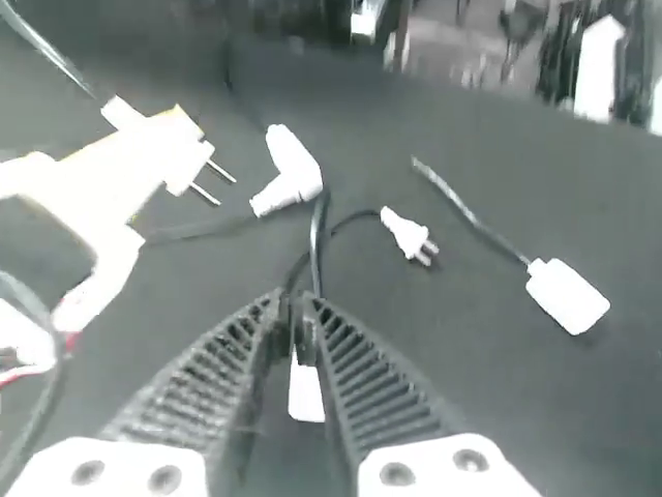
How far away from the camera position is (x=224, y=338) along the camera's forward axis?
0.110 meters

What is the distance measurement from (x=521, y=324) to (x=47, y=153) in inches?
16.35

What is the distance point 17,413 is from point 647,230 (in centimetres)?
49.2

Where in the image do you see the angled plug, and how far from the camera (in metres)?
[289, 171], 0.369 metres

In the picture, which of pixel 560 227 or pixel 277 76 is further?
pixel 277 76

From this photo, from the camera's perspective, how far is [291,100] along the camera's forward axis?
0.424 m

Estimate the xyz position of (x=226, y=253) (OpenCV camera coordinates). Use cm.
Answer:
(-7.9, 0.9, 37.4)

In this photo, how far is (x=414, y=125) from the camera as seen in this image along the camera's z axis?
412 millimetres

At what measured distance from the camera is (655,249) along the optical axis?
36.6 cm

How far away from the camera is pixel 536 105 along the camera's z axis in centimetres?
41.6

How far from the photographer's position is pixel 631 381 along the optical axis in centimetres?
33.1

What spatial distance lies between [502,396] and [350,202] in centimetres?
18.3

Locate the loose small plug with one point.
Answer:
(409, 233)

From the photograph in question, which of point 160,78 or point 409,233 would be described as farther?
point 160,78

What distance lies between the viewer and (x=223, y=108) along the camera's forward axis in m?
0.423

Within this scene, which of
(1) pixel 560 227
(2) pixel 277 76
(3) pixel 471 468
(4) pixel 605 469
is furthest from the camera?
(2) pixel 277 76

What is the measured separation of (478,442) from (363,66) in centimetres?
40.7

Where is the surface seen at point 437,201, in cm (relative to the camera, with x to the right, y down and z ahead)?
(9.2, -3.3, 38.5)

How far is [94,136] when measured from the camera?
416 millimetres

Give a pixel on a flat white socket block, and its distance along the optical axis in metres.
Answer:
[563,296], 0.346 metres
